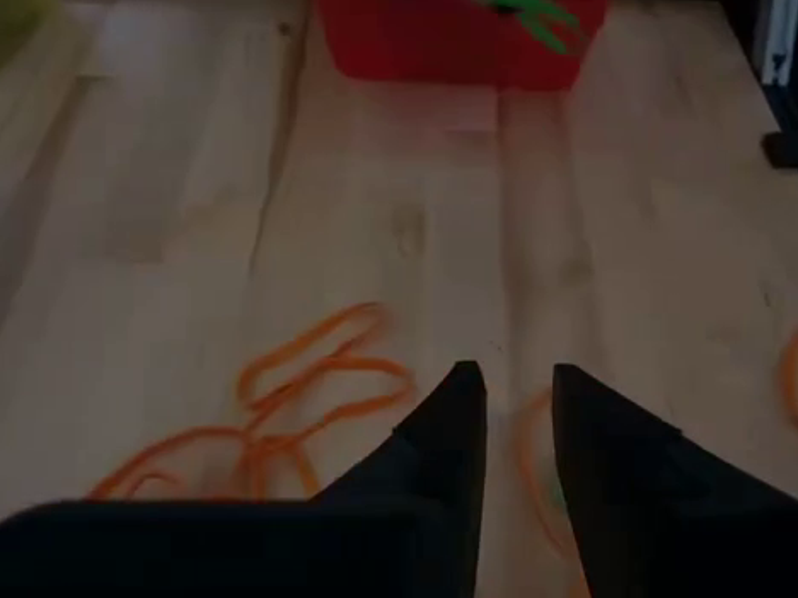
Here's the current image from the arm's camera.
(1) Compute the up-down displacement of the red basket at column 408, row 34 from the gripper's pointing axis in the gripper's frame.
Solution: up 0.093 m
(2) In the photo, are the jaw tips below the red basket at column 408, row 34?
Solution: yes
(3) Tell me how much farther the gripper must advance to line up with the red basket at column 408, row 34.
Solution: 0.282 m
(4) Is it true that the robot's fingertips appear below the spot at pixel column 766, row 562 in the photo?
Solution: no
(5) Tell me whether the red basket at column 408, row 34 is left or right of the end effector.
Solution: left
